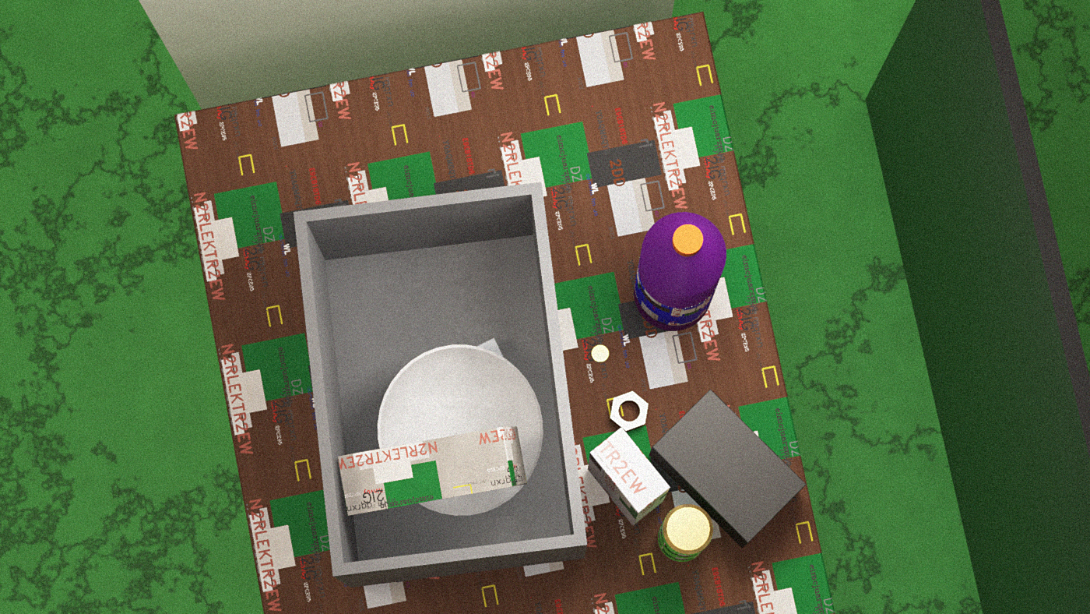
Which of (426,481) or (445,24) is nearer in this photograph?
(426,481)

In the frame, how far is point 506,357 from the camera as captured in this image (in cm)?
272.1

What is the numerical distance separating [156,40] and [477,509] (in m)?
1.129

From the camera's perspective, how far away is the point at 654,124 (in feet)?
9.083

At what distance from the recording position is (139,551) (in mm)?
3346

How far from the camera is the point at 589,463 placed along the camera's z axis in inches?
103.24

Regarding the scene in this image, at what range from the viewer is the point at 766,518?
2.609m

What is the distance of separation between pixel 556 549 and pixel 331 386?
310mm

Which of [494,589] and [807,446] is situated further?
[807,446]

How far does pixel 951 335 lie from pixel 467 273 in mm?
754

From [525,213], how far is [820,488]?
35.71 inches

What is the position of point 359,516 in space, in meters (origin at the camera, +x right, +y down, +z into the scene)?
(-0.206, 0.232, 2.692)

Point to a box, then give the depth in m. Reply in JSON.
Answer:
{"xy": [432, 470], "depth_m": 2.509}

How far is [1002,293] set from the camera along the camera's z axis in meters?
2.811

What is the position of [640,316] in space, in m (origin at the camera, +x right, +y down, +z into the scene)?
(0.107, 0.011, 2.732)

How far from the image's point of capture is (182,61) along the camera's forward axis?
3000 mm

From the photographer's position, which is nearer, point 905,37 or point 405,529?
point 405,529

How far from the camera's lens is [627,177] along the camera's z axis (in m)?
2.758
